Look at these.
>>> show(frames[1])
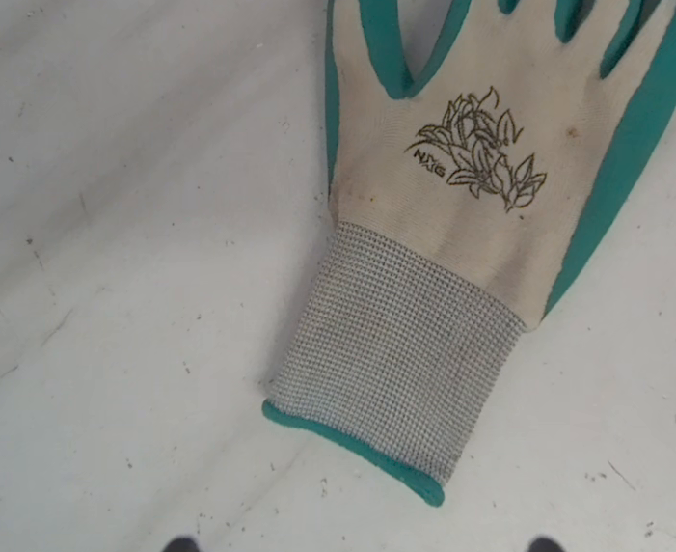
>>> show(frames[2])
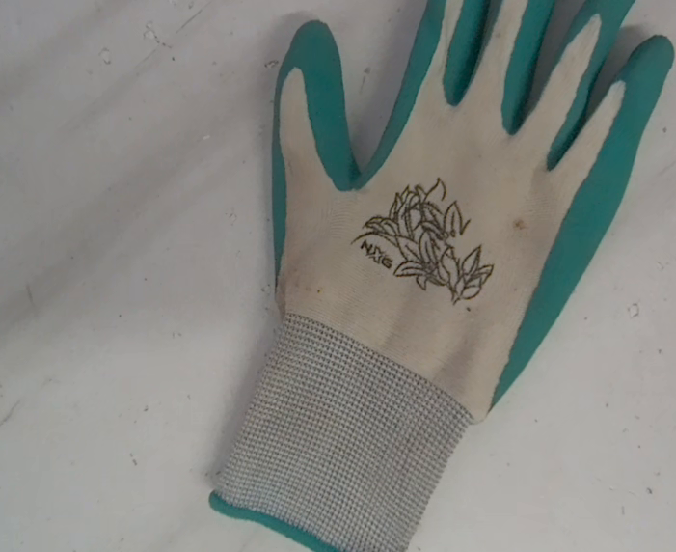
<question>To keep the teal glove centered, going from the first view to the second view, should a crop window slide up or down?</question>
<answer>Down</answer>
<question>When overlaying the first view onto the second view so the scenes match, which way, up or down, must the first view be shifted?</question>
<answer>Down</answer>
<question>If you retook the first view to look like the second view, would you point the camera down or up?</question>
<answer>Up</answer>
